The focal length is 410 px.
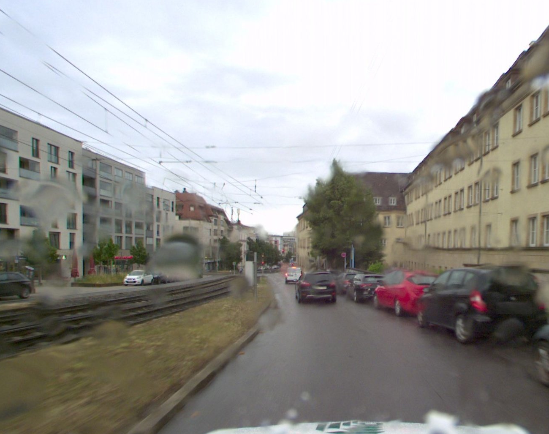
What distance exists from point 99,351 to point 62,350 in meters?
0.62

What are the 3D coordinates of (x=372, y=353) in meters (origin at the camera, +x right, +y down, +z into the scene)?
(1.78, 2.43, 6.97)

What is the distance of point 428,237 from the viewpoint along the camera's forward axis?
52248mm

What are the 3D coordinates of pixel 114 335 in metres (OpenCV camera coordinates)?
(-3.09, 2.36, 8.60)

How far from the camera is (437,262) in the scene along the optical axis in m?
46.5

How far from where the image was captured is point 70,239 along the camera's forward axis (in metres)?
64.8

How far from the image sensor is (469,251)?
34.6 m

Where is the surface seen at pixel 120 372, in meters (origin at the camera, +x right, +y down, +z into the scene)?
(-1.96, 2.03, 5.59)

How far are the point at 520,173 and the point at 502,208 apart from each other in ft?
11.1

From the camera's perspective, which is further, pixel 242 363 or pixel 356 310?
pixel 356 310

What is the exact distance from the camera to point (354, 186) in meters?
48.8

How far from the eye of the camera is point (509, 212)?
26711 mm

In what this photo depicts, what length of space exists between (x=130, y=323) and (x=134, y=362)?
453 centimetres

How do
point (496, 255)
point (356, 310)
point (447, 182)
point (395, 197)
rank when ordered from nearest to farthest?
point (356, 310) → point (496, 255) → point (447, 182) → point (395, 197)

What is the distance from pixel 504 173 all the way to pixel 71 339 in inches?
1142

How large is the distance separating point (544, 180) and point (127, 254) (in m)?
71.5

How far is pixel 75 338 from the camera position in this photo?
8.44 metres

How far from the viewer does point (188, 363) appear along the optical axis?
6134 mm

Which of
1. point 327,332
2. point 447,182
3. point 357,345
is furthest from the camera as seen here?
point 447,182

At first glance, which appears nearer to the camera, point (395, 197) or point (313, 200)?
point (313, 200)

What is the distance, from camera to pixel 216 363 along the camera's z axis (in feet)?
20.8

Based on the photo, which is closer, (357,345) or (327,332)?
(357,345)

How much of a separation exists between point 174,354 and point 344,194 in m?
42.1
